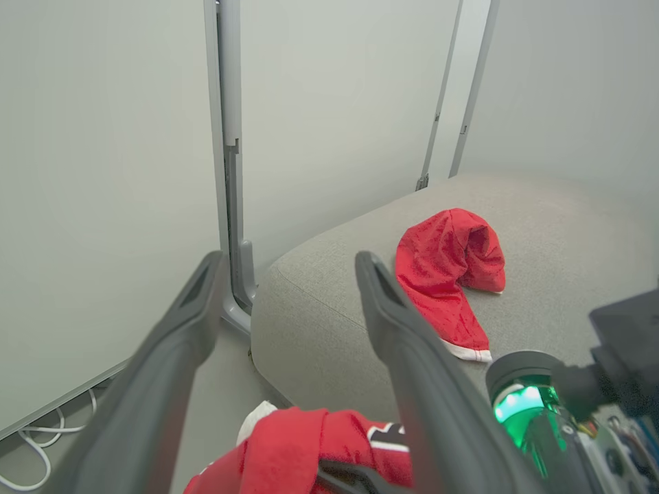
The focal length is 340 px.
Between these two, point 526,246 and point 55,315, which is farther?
point 526,246

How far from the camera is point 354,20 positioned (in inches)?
33.88

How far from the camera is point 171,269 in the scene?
69.3cm

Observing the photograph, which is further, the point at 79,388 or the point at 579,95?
the point at 579,95

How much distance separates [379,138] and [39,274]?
3.384 feet

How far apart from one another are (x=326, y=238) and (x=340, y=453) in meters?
0.534

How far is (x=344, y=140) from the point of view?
102.7 cm

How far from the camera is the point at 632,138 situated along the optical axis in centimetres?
106.1

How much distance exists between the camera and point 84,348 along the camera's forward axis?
0.595 metres

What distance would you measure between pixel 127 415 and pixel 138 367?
0.033 ft

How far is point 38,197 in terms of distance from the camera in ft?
1.492

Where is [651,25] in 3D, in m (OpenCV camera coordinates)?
(0.918, -0.632, 0.944)

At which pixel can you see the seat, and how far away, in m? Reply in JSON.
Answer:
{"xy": [571, 234], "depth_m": 0.708}

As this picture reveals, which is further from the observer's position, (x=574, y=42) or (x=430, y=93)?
(x=430, y=93)

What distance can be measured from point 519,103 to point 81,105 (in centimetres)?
136.9

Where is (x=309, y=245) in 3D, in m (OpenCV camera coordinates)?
(-0.037, -0.002, 0.637)

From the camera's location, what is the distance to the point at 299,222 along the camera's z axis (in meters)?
0.999

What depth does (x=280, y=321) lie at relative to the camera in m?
0.553
